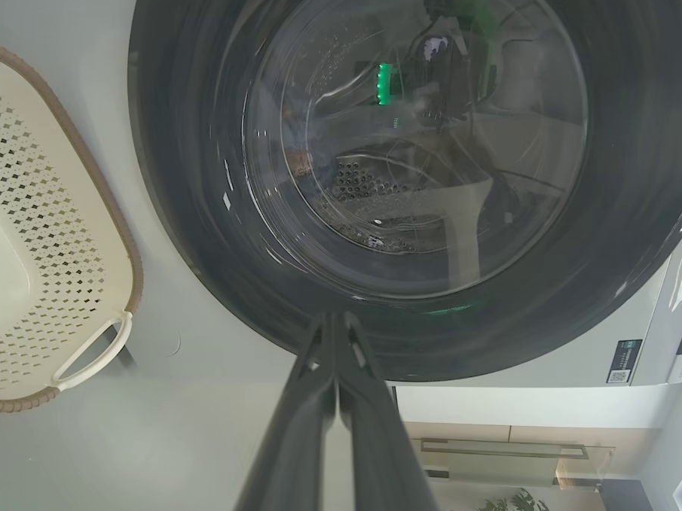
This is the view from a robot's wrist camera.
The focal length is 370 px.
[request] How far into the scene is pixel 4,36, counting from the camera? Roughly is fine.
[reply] 310mm
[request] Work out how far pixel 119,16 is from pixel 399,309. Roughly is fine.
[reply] 376mm
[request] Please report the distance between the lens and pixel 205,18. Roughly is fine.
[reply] 286mm
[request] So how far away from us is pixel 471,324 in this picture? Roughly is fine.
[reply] 370mm
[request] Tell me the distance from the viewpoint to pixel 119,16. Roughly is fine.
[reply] 315mm
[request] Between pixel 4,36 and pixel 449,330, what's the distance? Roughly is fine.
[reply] 491mm
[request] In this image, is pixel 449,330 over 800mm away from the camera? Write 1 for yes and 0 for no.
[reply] 0
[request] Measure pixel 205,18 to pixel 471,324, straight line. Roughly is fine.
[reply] 355mm
